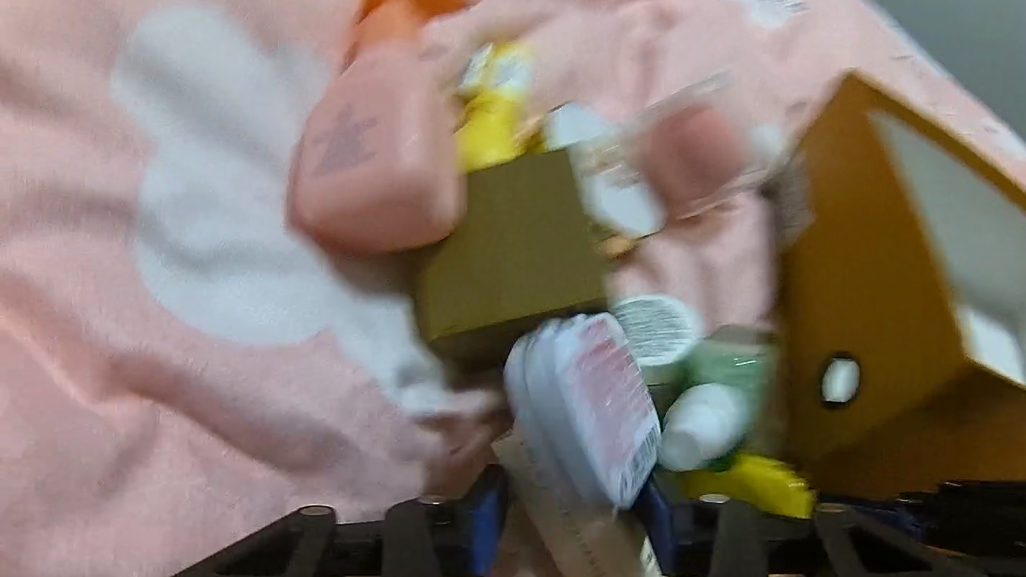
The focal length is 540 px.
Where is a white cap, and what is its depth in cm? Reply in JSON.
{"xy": [706, 423], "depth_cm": 14.8}
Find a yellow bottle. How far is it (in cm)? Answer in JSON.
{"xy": [498, 78], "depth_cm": 21.2}
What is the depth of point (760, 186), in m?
0.31
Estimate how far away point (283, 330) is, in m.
0.12
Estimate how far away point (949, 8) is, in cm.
136.6
